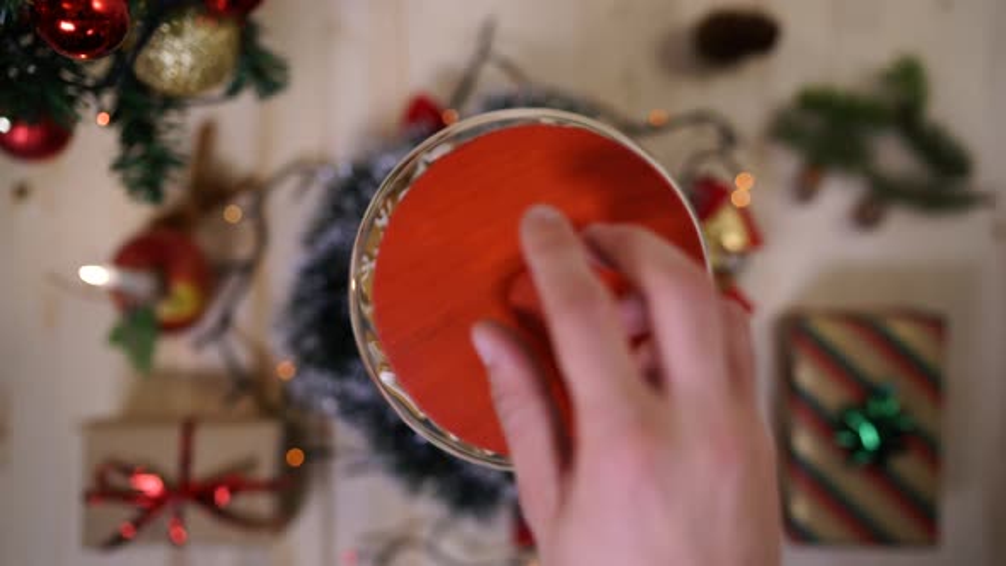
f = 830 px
open gripper how much for the gold ornament at (190, 53)?
Options: 6.0cm | 8.7cm
Answer:
6.0cm
